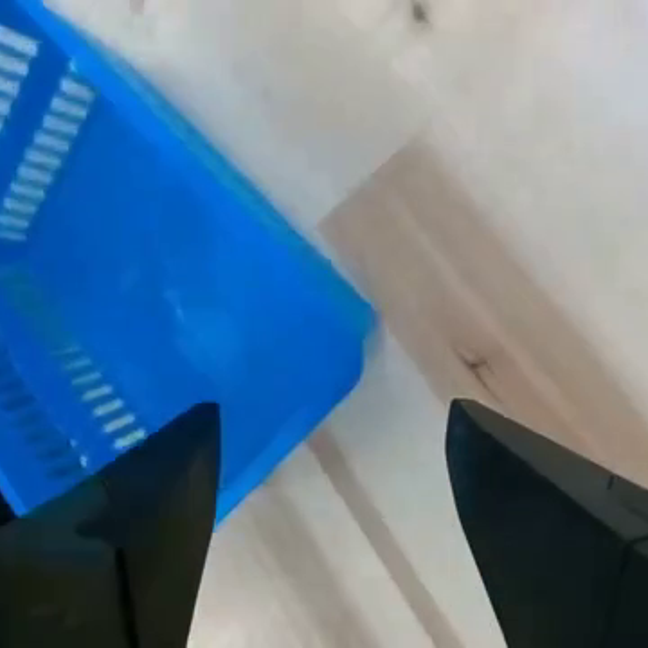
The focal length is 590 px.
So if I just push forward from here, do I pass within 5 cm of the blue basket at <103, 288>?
Nope.
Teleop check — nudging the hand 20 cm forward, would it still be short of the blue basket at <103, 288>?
Nope.
